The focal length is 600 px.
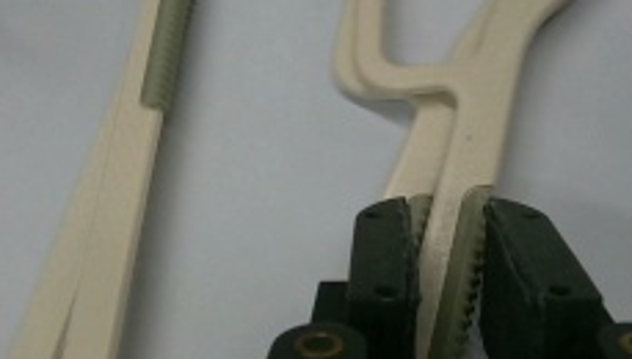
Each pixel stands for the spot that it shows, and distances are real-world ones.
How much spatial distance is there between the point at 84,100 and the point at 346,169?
7.6cm

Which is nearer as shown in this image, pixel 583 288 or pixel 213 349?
pixel 583 288

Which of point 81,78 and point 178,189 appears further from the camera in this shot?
point 81,78

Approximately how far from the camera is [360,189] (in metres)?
0.129

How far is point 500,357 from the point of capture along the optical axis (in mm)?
81

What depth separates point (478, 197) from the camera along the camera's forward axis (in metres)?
0.097

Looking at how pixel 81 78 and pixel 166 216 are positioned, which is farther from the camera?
pixel 81 78

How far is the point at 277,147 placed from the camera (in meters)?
0.140

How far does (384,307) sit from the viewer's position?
72 mm

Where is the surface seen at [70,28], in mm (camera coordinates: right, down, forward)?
(-67, -41, 178)

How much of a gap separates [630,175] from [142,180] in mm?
107

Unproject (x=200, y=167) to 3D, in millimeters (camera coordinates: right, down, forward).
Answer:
(-26, -3, 145)

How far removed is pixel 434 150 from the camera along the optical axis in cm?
11.5

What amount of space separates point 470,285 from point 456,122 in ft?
0.126

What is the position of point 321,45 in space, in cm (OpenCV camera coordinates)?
(0.2, -3.2, 14.8)

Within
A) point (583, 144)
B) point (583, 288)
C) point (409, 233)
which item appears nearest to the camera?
point (583, 288)

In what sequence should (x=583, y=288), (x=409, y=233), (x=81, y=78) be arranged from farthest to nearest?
(x=81, y=78), (x=409, y=233), (x=583, y=288)

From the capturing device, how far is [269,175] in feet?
0.452

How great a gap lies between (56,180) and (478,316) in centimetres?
11.2

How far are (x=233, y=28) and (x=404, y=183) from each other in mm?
70

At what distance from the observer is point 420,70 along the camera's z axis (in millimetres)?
132

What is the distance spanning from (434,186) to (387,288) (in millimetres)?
35

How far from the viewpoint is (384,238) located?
0.284 feet
